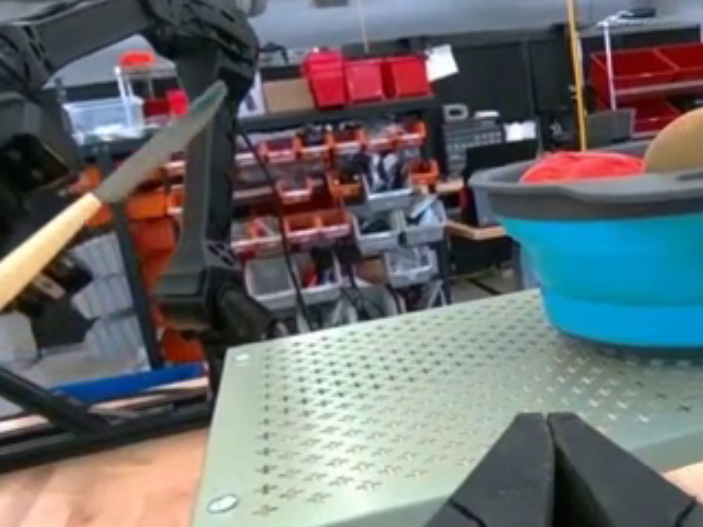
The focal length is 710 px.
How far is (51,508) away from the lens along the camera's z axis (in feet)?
2.10

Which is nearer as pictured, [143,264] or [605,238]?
[605,238]

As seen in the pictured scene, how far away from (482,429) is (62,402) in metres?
0.61

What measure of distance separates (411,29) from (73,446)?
192.87 inches

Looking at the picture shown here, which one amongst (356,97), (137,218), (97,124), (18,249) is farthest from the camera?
(97,124)

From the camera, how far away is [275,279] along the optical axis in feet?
9.10

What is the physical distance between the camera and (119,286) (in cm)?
311.7

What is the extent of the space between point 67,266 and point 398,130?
216.7 cm

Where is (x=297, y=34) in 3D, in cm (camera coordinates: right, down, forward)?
(-34.6, -161.4, 531.4)

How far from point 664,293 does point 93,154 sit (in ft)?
10.05

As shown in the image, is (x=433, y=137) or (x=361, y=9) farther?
(x=361, y=9)

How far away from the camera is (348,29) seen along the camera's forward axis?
527.7 cm

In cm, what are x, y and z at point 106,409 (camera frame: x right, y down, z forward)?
(-26.2, 16.1, 81.8)

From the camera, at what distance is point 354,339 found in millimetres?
406

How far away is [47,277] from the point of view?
0.56 metres

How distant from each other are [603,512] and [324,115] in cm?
262.0

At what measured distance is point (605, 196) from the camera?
23.3cm

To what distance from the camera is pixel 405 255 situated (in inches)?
106.48

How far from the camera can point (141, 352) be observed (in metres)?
3.16

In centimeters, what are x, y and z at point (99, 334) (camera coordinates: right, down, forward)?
(-104.7, 31.3, 322.4)

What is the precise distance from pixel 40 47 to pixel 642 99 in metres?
4.76

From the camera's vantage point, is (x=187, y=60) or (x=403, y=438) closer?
(x=403, y=438)

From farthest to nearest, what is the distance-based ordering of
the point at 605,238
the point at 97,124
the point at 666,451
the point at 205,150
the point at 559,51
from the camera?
the point at 559,51 → the point at 97,124 → the point at 205,150 → the point at 605,238 → the point at 666,451
